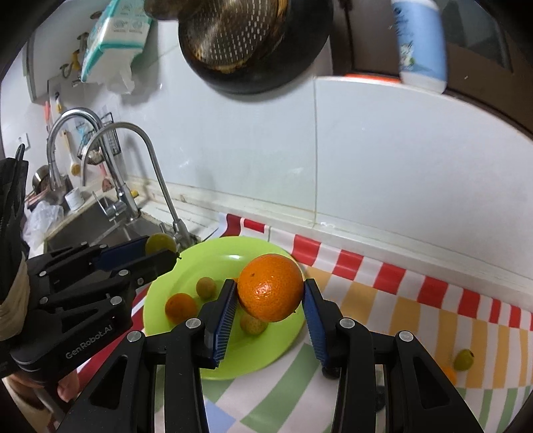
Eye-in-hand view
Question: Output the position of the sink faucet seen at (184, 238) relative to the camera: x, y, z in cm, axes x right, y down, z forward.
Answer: (-15.9, 1.7, 35.9)

